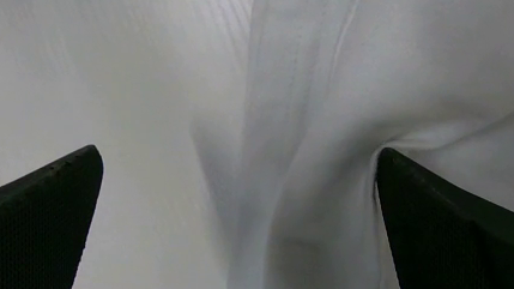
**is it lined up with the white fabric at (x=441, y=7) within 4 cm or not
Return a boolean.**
false

